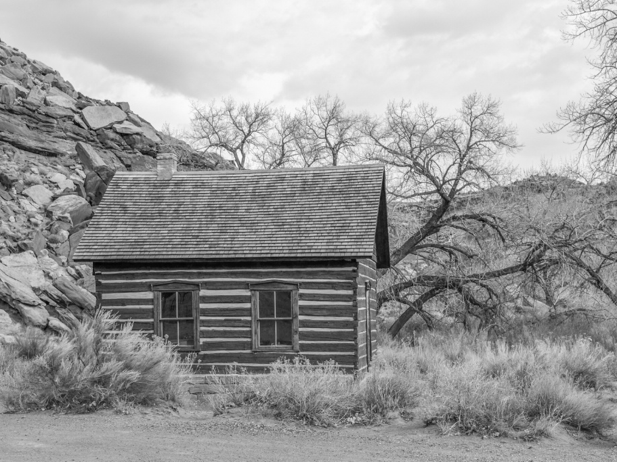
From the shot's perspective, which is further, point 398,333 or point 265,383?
point 398,333

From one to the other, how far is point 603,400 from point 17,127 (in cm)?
2596

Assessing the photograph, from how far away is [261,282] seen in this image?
13.8 meters

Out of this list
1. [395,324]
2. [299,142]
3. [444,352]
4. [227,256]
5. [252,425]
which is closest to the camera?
[252,425]

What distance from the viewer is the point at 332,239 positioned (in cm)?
1366

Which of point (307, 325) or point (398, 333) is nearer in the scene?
point (307, 325)

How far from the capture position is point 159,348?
11.8 metres

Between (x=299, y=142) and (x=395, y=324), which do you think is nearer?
(x=395, y=324)

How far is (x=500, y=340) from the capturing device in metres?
18.0

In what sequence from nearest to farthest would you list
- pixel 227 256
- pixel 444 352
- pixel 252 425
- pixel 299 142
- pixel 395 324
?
pixel 252 425 < pixel 227 256 < pixel 444 352 < pixel 395 324 < pixel 299 142

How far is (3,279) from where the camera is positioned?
64.5 ft

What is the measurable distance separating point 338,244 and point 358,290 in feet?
4.12

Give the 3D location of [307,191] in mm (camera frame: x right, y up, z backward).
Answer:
(-32, 944, -15510)

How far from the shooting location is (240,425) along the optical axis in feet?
32.4

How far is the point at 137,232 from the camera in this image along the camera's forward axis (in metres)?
14.7

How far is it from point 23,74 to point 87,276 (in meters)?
16.7

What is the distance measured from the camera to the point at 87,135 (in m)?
31.2

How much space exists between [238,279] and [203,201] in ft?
8.70

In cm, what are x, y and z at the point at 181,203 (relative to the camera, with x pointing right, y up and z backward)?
(-306, 65, -1563)

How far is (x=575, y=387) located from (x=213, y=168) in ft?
90.0

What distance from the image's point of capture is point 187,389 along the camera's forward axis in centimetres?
1333

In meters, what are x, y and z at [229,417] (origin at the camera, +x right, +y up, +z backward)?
(-1.29, -3.03, -10.51)

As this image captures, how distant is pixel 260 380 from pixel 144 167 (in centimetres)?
2139
